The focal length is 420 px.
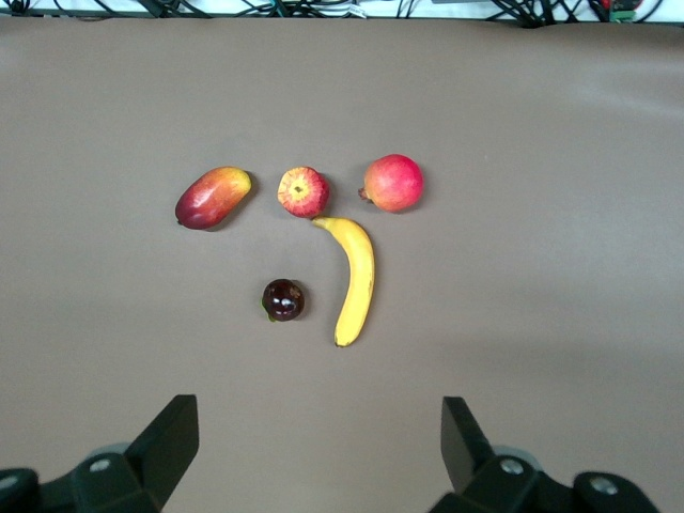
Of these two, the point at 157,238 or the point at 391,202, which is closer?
the point at 391,202

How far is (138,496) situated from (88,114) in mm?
743

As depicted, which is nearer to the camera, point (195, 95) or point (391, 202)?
point (391, 202)

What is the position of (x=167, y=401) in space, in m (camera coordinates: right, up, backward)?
(-0.286, -0.225, -0.661)

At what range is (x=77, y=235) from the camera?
0.671 m

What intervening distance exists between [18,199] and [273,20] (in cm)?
51.0

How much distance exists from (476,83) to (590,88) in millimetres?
153

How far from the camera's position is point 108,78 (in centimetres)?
65.6

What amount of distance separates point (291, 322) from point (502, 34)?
20.14 inches

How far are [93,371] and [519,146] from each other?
0.748 metres

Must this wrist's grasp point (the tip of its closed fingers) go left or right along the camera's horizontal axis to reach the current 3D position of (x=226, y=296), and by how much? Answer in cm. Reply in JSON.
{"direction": "left", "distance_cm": 17.5}

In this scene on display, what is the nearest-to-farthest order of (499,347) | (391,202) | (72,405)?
1. (391,202)
2. (499,347)
3. (72,405)

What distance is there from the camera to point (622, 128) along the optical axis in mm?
558

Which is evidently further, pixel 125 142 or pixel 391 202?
pixel 125 142

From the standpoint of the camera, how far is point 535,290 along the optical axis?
1.900 feet

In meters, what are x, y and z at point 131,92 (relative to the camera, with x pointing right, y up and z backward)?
(-0.338, 0.267, -0.651)

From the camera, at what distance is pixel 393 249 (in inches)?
23.80

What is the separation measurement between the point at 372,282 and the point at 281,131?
26.4 cm

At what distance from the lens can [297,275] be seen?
0.625 meters

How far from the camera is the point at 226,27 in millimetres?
627

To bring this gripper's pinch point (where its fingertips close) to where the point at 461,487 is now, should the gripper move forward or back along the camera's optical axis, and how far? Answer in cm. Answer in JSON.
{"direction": "back", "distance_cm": 7.6}

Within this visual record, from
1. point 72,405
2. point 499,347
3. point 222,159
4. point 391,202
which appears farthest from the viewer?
point 72,405

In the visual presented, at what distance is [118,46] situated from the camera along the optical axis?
65.2cm

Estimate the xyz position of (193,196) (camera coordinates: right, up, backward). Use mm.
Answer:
(-215, 92, -585)

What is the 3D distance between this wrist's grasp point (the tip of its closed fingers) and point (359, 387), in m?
0.471

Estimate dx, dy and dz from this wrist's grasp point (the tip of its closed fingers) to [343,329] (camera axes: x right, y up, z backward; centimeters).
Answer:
(0.8, -3.4, -41.8)

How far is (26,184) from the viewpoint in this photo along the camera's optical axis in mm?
681
